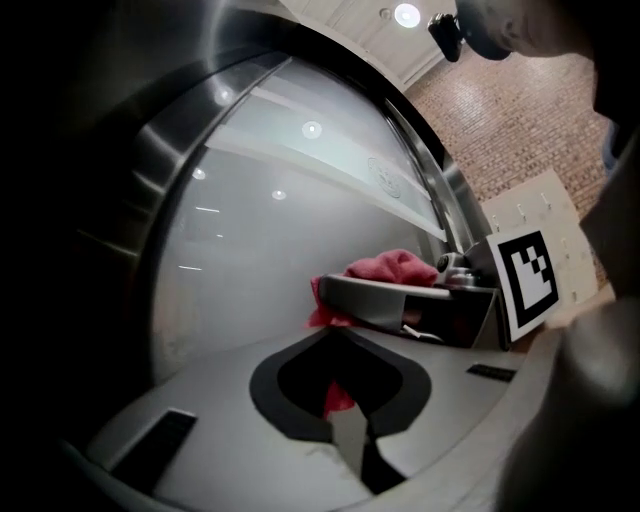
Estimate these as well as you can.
Give the depth of the spot at pixel (305, 213) relative to the camera. Report lengths in cm. Roughly is fine. Spell it out. nineteen centimetres
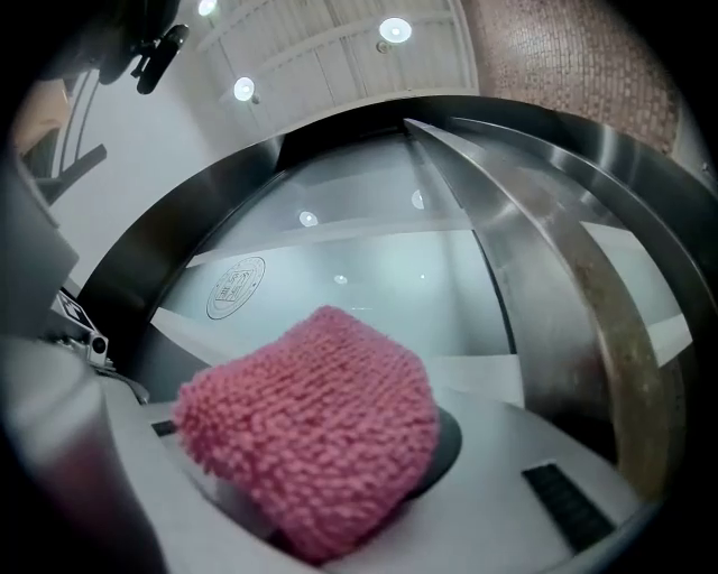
Give the depth of the spot at pixel (233, 227) relative to the camera. Report lengths in cm. Roughly is fine. Spell it out. forty-four centimetres
